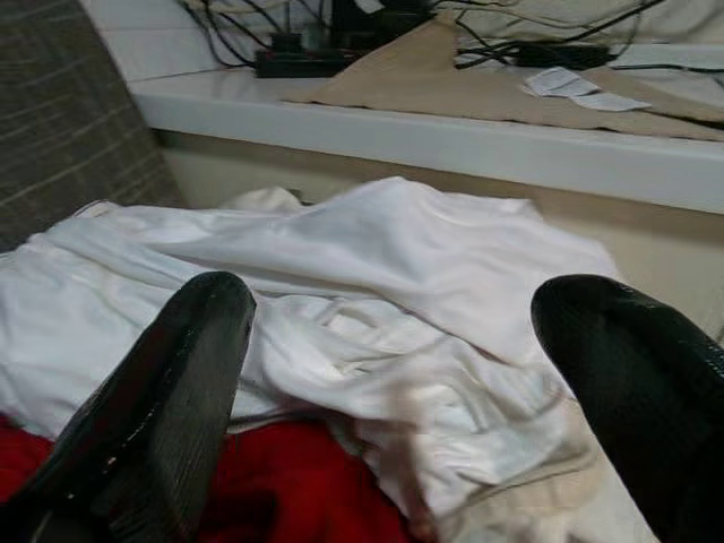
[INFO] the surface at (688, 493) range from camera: 0.06 metres.
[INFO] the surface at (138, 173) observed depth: 0.46 metres.
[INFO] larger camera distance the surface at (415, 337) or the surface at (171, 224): The surface at (171, 224).
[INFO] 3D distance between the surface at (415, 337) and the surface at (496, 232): 0.09 metres.
